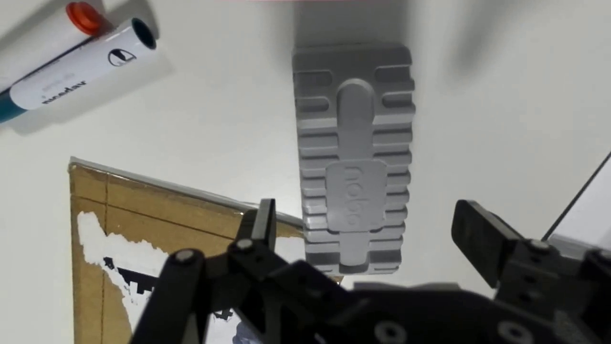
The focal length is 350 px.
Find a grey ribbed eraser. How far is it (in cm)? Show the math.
Pixel: (355, 109)
Edges: (299, 163), (411, 156)
Size in the image = √((411 - 299)² + (163 - 156)²) = 112 px
Physical size ≈ 5.2 cm
Depth = focal length · physical size / size in the image = 350 · 5.2 / 112 = 16.2 cm
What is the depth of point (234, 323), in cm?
28.7
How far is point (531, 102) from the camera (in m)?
0.196
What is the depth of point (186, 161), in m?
0.223
